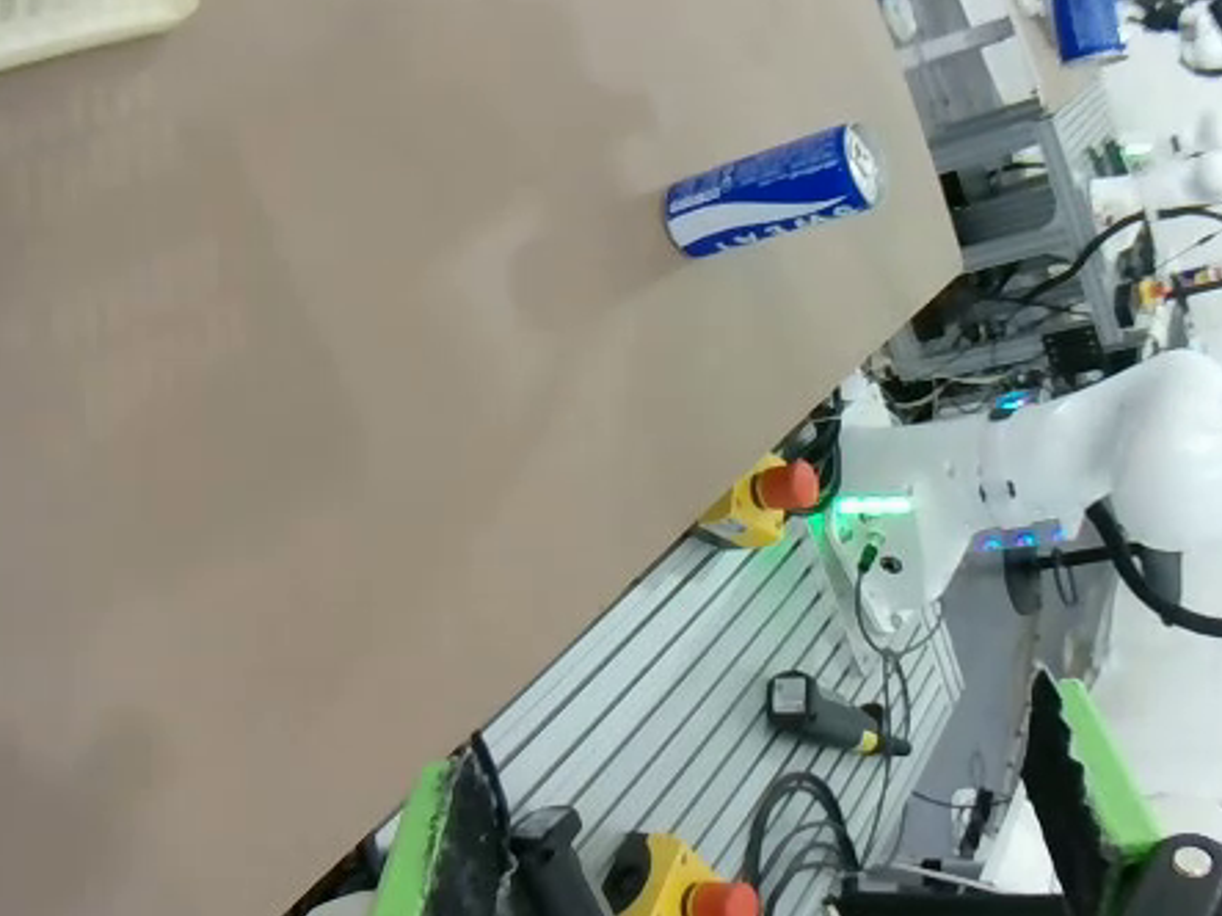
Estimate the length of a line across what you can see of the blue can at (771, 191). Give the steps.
Actual size ≈ 5.0 cm
Edge pixels: (759, 155), (785, 233)
Apparent size = √((785 − 759)² + (233 − 155)²) = 82 px
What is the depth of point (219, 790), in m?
0.336
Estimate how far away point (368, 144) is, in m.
0.428
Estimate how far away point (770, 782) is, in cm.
87.2
